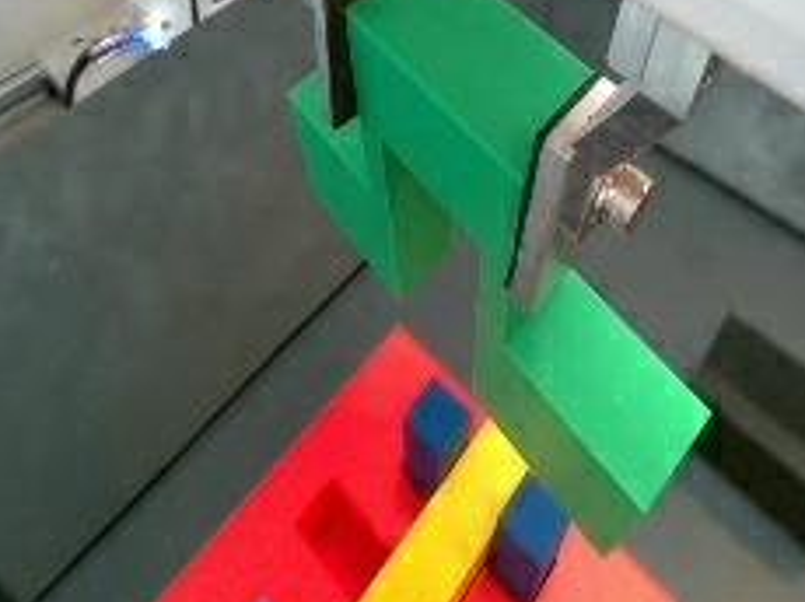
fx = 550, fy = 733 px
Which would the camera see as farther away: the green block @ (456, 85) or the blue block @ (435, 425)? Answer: The blue block.
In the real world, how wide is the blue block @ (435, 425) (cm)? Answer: 3.5 centimeters.
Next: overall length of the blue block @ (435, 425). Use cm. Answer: 5.3 centimeters.
